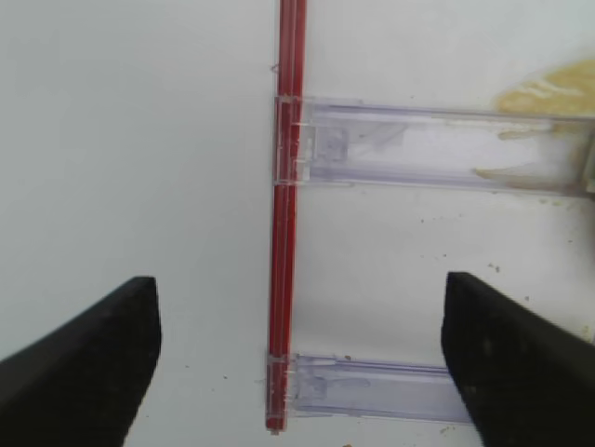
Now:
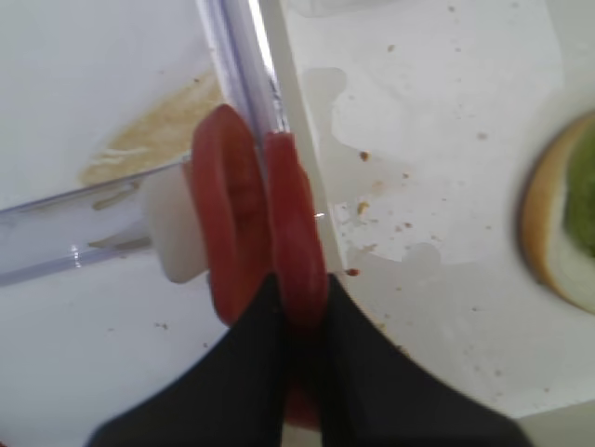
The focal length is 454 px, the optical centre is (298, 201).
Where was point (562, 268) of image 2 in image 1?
out of view
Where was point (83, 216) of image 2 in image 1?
[481, 141]
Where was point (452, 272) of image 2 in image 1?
out of view
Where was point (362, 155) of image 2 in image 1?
out of view
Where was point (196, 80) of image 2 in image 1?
out of view
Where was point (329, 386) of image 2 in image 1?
on the gripper
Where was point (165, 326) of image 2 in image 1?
[499, 266]
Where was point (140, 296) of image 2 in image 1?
[492, 232]
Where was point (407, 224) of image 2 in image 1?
out of view
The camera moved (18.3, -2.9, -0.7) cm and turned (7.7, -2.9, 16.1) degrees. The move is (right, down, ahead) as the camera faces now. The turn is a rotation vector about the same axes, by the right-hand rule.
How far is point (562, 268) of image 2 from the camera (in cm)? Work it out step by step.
Same point in image 1: out of view, so can't triangulate
Estimated depth ≈ 19.4 cm
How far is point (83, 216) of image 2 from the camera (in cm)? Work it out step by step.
Same point in image 1: (481, 141)
Lens distortion: small
Corrected for the turn = (481, 141) rotated by (-7.7, 2.9, -16.1) degrees = (489, 149)
Disparity in x = 489 − 83 = 406 px
Pixels from centre = 489 − 298 = 191 px
Depth = (focal length × move right − pixels from centre × move ahead) ÷ disparity = (454 × 18.3 − 191 × (-0.7)) ÷ 406 = (8308.2 − (-133.7)) ÷ 406 = 8441.9 ÷ 406 = 20.8 cm
